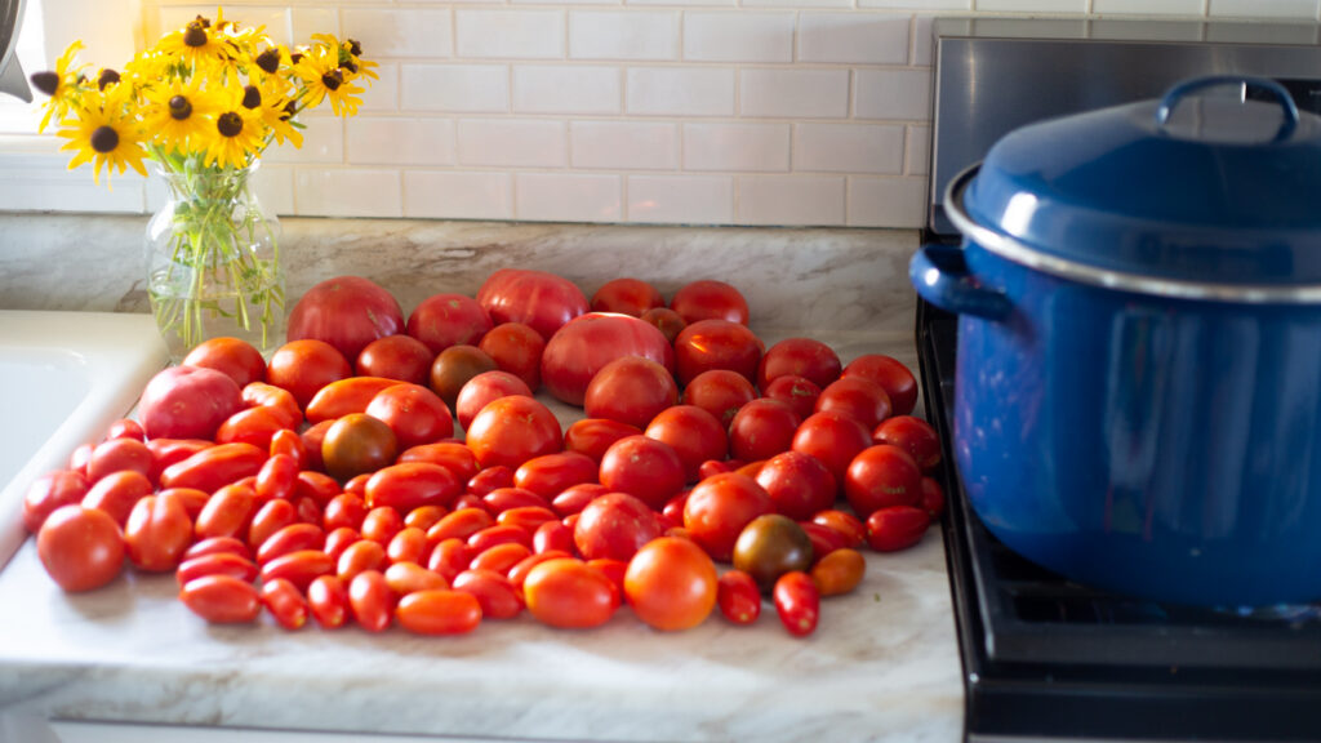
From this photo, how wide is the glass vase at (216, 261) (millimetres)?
128 mm, roughly.
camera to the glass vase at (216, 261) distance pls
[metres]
The depth is 1.944 m.
